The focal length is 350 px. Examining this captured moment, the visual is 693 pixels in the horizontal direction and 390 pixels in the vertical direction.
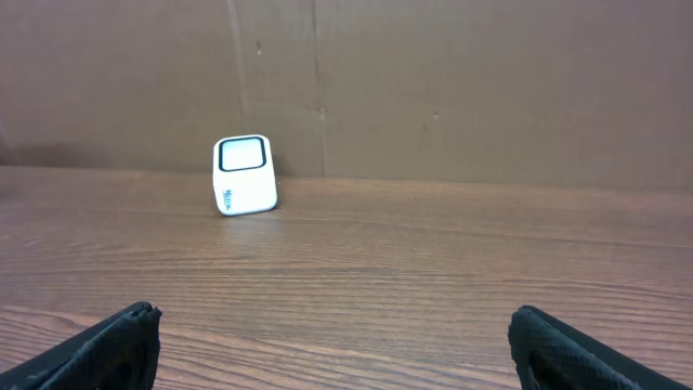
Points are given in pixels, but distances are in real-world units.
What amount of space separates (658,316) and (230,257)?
0.451 metres

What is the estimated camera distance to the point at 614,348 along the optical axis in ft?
0.968

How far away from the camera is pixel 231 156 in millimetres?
550

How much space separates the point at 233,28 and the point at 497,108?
1.465 feet

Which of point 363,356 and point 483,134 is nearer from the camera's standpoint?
point 363,356

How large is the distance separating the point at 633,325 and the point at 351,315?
0.257 meters

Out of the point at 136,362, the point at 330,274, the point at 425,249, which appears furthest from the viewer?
the point at 425,249

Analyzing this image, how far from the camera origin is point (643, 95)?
49.8cm

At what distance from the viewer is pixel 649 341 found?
0.299 m

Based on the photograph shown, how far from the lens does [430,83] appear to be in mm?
551

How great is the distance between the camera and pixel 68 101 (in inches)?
28.39

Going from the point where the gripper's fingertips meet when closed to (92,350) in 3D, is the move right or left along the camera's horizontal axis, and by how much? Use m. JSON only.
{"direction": "left", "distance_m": 0.050}

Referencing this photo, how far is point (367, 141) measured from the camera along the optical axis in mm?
613

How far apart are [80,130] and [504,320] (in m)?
0.866

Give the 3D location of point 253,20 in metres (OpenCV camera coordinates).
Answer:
(-0.144, -0.280, 0.565)

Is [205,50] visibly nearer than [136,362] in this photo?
No

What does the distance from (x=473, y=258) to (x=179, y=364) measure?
32.5cm

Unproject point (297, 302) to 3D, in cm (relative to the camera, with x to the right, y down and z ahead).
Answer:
(-4.7, 11.2, 36.0)

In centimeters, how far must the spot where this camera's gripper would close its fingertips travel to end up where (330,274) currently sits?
31.0

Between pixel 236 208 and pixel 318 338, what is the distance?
27.3cm

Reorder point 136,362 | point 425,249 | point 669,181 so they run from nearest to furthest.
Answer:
point 136,362
point 425,249
point 669,181

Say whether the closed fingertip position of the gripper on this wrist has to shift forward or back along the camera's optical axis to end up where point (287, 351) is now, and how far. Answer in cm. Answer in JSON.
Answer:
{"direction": "forward", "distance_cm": 21.2}

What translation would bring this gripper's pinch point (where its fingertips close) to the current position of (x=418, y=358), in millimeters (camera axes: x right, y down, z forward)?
(64, 104, 201)

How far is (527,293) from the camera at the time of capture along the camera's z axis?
0.359 m

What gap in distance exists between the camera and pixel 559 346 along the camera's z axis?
0.075 metres

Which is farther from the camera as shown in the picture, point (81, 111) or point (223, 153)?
point (81, 111)

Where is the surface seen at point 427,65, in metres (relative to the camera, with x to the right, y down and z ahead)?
(0.130, -0.197, 0.542)
